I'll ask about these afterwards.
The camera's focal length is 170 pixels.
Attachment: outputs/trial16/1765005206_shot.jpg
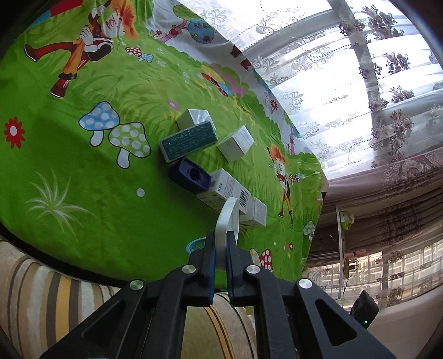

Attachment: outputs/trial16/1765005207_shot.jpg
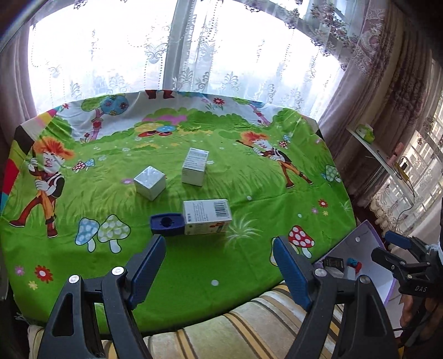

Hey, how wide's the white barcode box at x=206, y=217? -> Roughly 6.9 cm.
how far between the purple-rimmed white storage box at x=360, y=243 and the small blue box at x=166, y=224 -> Roughly 56.9 cm.
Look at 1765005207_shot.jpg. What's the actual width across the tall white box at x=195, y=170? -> Roughly 4.2 cm.
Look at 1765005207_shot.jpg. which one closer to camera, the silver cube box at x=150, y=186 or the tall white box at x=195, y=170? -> The silver cube box.
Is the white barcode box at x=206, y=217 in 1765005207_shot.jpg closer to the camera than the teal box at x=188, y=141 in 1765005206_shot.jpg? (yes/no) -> No.
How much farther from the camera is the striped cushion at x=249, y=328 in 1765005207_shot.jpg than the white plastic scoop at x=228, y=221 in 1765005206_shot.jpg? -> 2.9 cm.
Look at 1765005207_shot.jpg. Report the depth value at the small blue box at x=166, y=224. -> Roughly 23.6 cm.
